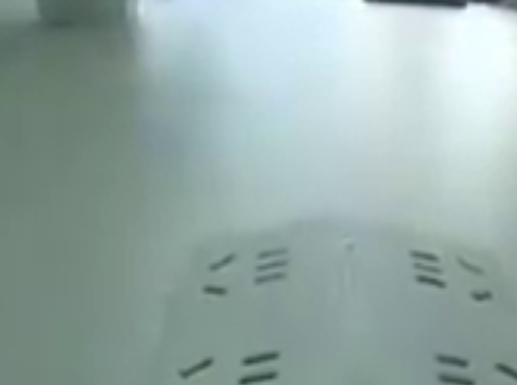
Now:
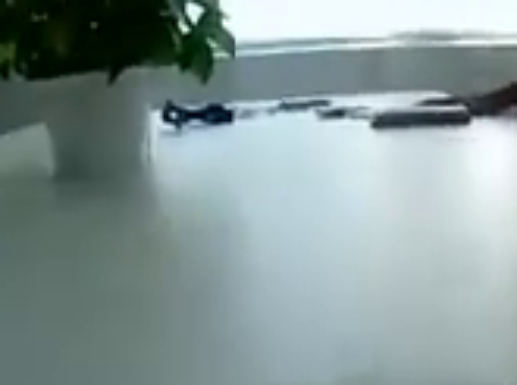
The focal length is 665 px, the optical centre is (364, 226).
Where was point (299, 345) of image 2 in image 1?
[266, 194]
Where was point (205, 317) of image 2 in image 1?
[173, 161]
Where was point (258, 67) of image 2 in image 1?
out of view
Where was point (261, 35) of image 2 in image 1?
out of view
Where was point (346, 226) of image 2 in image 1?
[328, 87]
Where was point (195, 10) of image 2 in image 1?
out of view
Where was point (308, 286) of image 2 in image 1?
[283, 139]
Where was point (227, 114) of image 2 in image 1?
out of view
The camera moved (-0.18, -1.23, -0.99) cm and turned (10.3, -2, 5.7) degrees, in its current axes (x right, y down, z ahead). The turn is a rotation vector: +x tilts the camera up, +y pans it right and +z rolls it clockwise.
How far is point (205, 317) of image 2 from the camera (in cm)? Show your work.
Same point in image 1: (173, 161)
Lens distortion: too large to triangulate
Estimated depth ~ 32.2 cm
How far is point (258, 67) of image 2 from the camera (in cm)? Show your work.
Same point in image 1: out of view, so can't triangulate
Estimated depth ~ 223.9 cm
